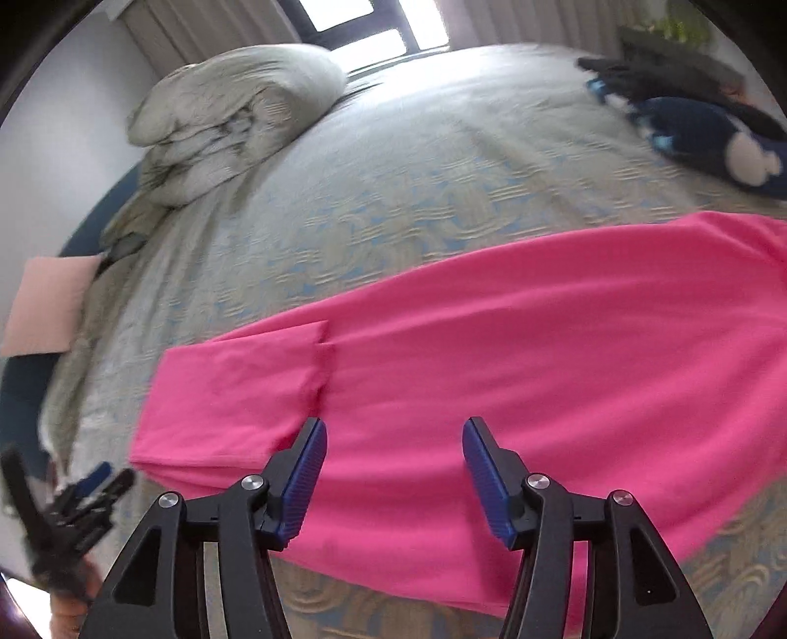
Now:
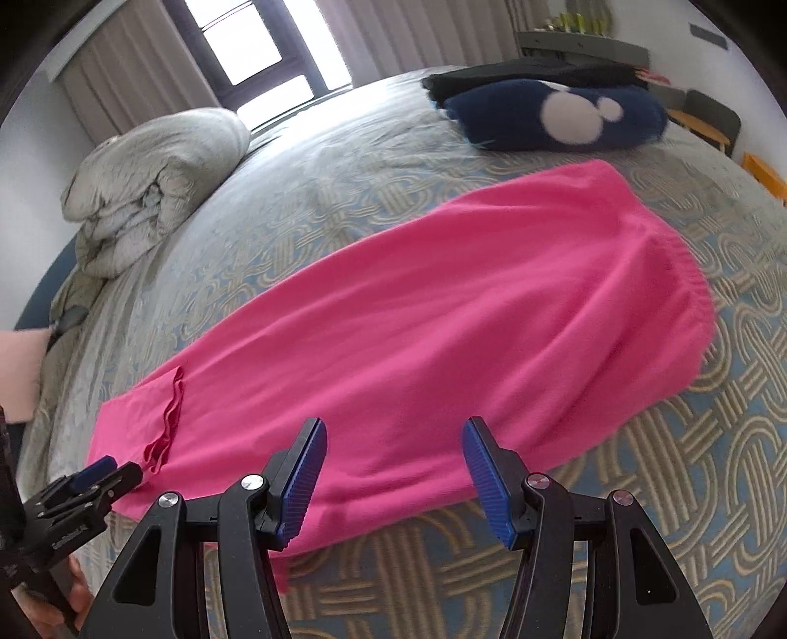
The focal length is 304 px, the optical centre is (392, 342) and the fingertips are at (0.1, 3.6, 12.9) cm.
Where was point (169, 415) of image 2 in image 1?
[310, 390]
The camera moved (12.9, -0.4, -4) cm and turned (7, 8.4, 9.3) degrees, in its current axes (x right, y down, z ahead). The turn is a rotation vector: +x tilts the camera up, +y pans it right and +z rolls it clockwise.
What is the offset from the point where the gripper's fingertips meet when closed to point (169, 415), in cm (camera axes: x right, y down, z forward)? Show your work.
In image 1: (310, 390)
Lens distortion: too large to triangulate
Estimated depth ≈ 21.0 cm
Right of the camera ≈ -19.8 cm
Down from the camera ≈ 6.4 cm
From the fingertips = (right, down, depth) - fingertips = (-19.8, 6.4, 21.0) - (0.1, 3.6, 12.9) = (-19.9, 2.8, 8.1) cm
Between the fingers? no
